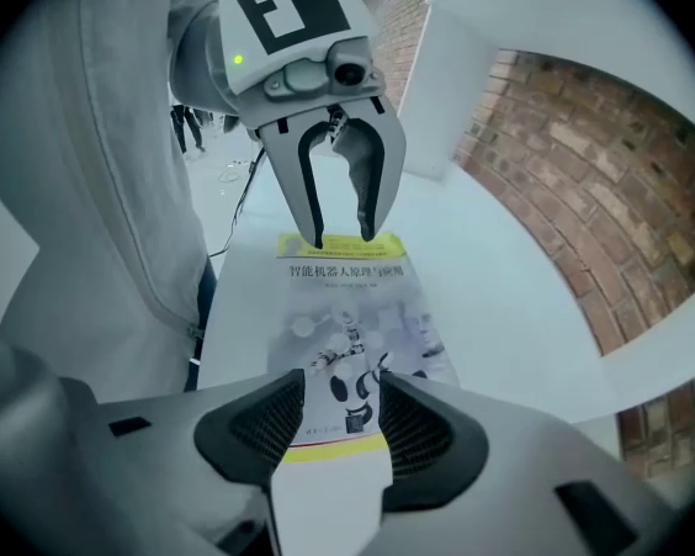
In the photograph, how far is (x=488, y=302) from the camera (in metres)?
0.249

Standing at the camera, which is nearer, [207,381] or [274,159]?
[274,159]

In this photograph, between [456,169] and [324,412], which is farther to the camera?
[456,169]

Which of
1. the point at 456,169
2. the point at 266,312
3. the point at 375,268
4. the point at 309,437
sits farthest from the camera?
the point at 456,169

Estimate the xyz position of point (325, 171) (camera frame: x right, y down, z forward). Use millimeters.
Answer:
(-53, -266, 422)

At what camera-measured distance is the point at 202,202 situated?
1345 millimetres

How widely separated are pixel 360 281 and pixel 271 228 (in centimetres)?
15.9

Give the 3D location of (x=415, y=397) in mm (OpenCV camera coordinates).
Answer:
(31, 53, 71)

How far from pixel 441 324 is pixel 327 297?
15.0cm

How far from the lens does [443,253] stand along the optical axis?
0.303 m

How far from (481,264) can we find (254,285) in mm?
370

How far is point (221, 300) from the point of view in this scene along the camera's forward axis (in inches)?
7.27

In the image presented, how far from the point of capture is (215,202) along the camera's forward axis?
1366mm

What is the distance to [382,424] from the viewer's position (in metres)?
0.096

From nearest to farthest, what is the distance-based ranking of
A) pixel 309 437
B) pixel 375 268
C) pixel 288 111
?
pixel 288 111, pixel 309 437, pixel 375 268

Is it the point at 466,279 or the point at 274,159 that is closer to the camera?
the point at 274,159

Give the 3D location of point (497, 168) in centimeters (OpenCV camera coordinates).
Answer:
(47.2, -34.3, 43.7)

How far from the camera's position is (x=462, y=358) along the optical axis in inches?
7.73

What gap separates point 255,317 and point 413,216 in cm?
34.2

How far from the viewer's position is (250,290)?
20.0cm

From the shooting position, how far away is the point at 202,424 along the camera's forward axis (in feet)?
0.139

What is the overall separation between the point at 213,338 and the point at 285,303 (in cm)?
8.5
